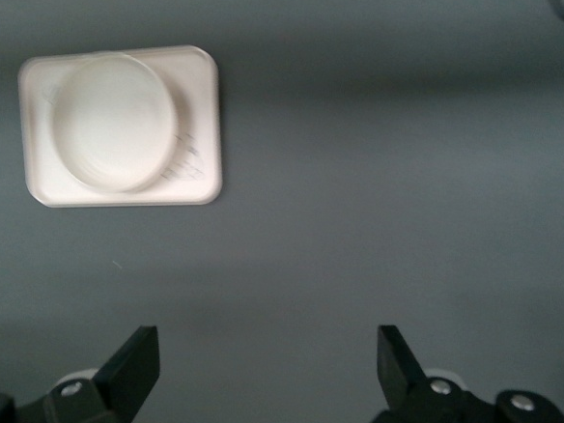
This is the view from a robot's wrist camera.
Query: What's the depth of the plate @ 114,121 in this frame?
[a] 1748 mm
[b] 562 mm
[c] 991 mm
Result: b
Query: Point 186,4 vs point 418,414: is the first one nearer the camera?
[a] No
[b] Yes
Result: a
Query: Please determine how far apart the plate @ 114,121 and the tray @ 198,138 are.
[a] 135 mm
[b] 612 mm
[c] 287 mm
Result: a
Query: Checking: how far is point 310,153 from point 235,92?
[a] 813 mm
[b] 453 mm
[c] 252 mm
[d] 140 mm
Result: d
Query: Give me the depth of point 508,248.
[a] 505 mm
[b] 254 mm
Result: a
